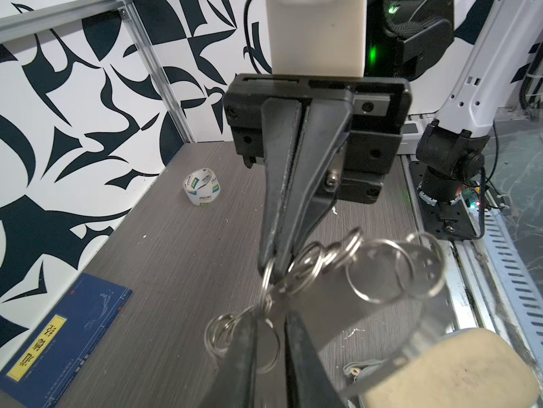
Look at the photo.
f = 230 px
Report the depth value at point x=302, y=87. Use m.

Around 0.12 metres

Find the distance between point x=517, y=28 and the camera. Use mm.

Around 272 millimetres

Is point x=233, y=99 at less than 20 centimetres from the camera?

Yes

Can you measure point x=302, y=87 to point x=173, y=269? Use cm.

Around 46 centimetres

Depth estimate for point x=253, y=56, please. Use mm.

Around 643 millimetres

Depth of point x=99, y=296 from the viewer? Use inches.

Around 18 inches

